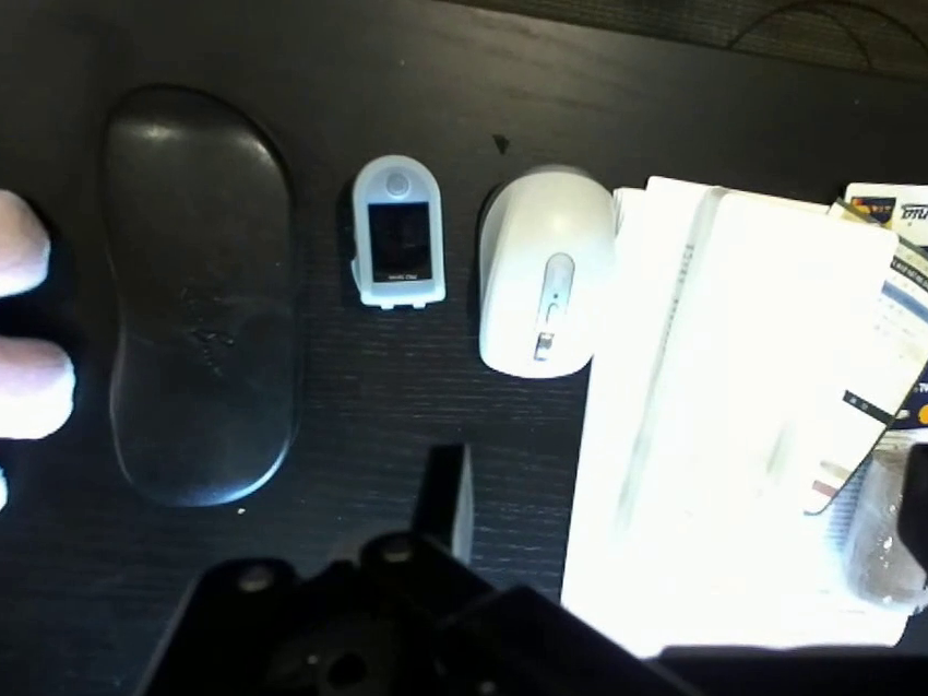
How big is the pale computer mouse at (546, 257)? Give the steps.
True size ≈ 9.5 cm
Opposite edges: (546, 167), (546, 377)
Size in the image = 377 - 167 = 210 px
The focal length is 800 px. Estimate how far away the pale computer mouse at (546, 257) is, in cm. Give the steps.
Distance from the camera = focal length * true size / size in the image = 800 * 9.5 / 210 = 36.2 cm
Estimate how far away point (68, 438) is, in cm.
35.6
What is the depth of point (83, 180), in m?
0.326
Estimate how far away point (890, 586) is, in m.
0.437
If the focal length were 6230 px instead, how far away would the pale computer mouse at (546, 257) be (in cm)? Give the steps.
Distance from the camera = focal length * true size / size in the image = 6230 * 9.5 / 210 = 281.8 cm
